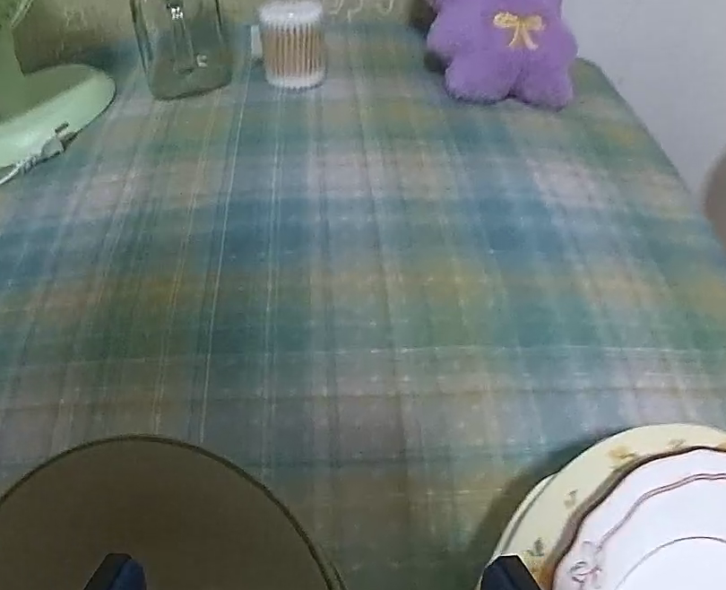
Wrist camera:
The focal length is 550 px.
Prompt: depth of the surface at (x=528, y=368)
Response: Approximately 11.0 inches.

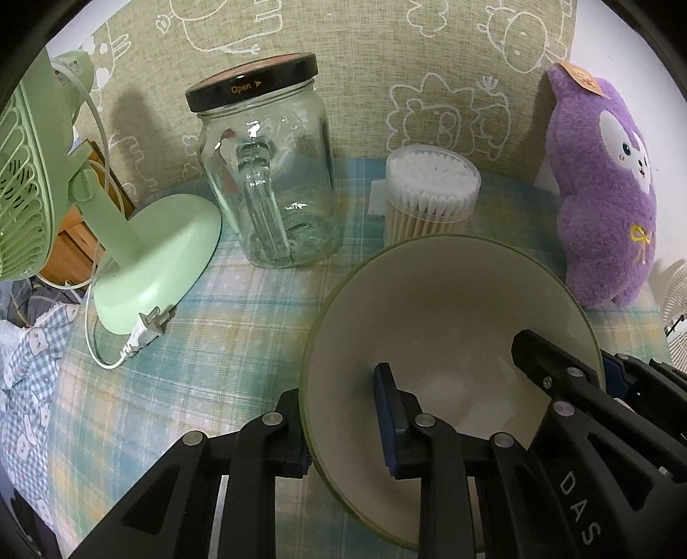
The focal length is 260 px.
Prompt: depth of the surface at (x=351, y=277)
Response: Approximately 4.0 inches.

